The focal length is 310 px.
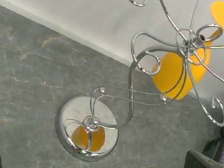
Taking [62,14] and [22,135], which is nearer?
[22,135]

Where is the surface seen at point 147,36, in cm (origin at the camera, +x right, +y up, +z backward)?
(8.7, 11.6, -80.0)

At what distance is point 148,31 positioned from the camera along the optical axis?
2.577 feet

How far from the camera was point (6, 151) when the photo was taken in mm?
556

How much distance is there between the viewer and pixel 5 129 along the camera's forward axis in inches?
22.68

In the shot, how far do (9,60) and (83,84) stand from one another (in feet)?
0.573

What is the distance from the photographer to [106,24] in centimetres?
78.0

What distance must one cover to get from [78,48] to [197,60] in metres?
0.335

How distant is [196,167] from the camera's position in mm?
131

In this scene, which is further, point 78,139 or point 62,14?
point 62,14

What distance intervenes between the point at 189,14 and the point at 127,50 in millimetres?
189

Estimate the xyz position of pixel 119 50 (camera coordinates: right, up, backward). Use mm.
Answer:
(19, 87, -839)

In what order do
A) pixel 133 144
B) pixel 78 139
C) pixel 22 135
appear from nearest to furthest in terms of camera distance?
pixel 22 135, pixel 78 139, pixel 133 144

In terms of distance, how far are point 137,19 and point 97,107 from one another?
23.2 centimetres

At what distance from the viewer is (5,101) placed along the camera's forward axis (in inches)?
23.79

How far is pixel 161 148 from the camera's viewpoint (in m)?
0.763

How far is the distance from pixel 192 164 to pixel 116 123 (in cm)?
56.8

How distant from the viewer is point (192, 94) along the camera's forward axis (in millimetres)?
927

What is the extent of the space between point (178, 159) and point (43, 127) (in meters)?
0.359

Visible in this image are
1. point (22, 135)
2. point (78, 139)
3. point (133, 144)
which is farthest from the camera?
point (133, 144)

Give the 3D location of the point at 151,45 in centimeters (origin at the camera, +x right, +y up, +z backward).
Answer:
(10.0, 9.7, -81.8)

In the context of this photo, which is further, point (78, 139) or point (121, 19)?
point (121, 19)

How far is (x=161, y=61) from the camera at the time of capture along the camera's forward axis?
22.90 inches
